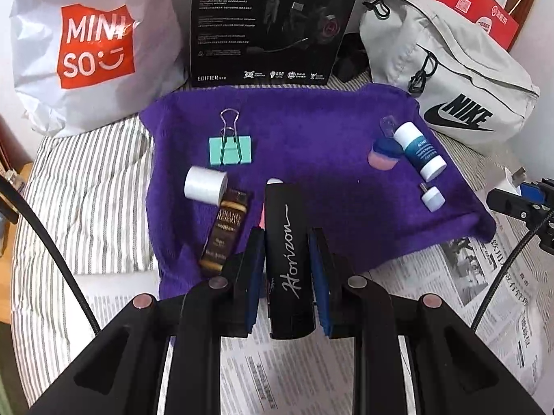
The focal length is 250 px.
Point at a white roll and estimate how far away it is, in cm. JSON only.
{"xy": [205, 185], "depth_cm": 19.5}
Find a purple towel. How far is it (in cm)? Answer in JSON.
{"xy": [311, 137], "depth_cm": 28.8}
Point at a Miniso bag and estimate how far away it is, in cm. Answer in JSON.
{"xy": [97, 37], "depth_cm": 14.8}
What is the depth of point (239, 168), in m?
0.243
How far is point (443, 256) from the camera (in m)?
0.224
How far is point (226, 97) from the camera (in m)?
0.264
